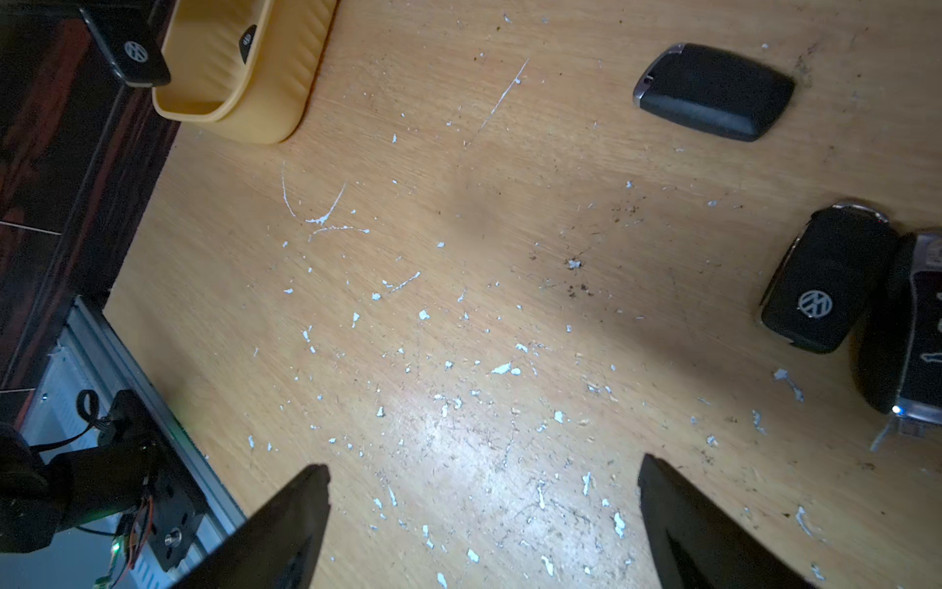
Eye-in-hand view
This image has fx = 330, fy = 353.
Input: Gripper needs to face the black car key seen at (701, 87). What's the shift across and up/down?
Output: Move 12.5 cm right and 10.1 cm up.
Input: How far apart are the jaw tips and the round silver logo seen at (816, 303)?
Output: It measures 17.4 cm.
Input: Along the line the hand is pointing, how far ahead of the fingertips does the black car key seen at (701, 87) lie?
Output: The black car key seen at (701, 87): 15.3 cm.
